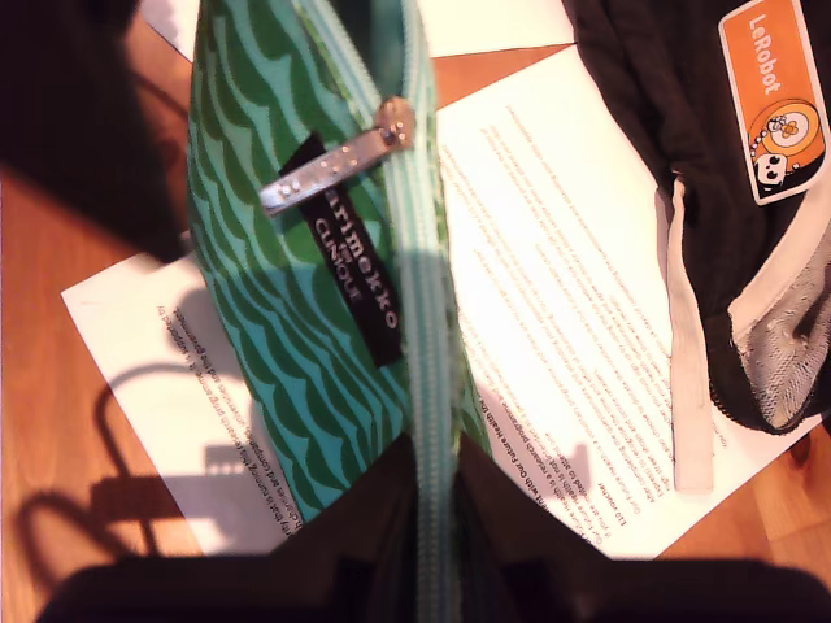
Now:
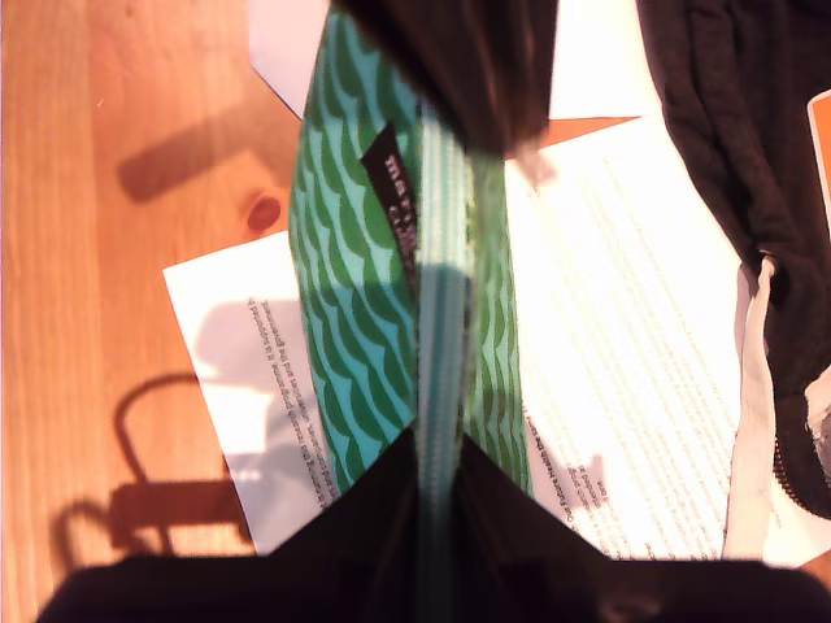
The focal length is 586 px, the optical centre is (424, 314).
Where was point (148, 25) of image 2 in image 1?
out of view
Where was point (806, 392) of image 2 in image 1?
[730, 309]
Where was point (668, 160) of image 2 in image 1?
[580, 87]
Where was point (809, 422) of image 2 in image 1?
[734, 338]
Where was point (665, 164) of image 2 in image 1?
[578, 91]
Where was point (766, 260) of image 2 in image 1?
[678, 180]
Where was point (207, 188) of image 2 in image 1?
hidden
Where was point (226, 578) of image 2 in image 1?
on the gripper
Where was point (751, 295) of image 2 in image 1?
[668, 217]
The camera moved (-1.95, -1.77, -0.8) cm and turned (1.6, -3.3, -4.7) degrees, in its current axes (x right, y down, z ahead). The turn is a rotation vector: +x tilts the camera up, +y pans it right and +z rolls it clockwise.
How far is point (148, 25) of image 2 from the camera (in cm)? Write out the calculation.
In image 1: out of view, so can't triangulate
Depth by eye ~ 26.1 cm
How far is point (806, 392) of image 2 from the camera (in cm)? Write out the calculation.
In image 1: (730, 309)
Lens distortion: small
Corrected for the turn = (730, 309) rotated by (-1.6, 3.3, 4.7) degrees = (773, 353)
Parallax in y = 353 - 392 = -39 px
Pixels from centre = 353 - 314 = 39 px
Depth = (focal length * move down - pixels from centre * move ahead) / parallax = (586 * (-1.77) - 39 * (-0.8)) / (-39) = (-1037.22 - (-31.2)) / (-39) = -1006.02 / (-39) = 25.8 cm
